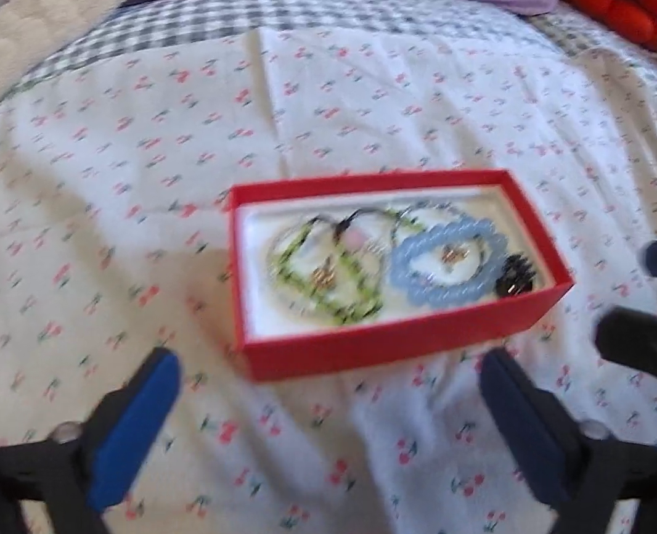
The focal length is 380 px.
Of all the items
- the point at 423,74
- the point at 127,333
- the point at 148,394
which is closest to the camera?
the point at 148,394

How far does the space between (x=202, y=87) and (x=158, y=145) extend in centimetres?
7.1

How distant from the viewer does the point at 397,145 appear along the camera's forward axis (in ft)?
0.964

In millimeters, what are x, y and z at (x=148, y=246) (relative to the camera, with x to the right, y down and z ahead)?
(-114, -12, 222)

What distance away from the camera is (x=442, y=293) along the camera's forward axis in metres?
0.187

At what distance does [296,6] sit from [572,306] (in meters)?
0.420

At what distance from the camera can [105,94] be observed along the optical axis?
28.4cm

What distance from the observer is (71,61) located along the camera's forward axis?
304 mm

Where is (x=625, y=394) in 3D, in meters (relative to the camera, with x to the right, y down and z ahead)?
(0.206, 0.091, 0.193)

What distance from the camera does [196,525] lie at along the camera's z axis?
0.149 meters

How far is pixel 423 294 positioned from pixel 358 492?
0.107 m

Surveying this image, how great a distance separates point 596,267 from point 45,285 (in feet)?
1.346

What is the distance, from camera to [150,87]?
11.47 inches

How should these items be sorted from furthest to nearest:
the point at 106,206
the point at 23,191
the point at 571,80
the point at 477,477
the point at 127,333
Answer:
1. the point at 571,80
2. the point at 23,191
3. the point at 106,206
4. the point at 127,333
5. the point at 477,477

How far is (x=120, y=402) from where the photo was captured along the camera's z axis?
8.0 cm

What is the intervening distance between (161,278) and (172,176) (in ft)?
0.296

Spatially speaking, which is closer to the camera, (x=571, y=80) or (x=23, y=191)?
(x=23, y=191)

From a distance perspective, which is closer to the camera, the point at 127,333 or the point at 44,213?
the point at 127,333

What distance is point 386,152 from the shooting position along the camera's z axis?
28.8 centimetres

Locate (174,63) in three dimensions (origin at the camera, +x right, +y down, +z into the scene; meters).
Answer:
(-0.144, -0.188, 0.296)

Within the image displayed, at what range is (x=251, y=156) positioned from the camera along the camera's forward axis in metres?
0.276

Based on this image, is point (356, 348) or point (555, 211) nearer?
point (356, 348)

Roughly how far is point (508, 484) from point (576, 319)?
12.3 centimetres
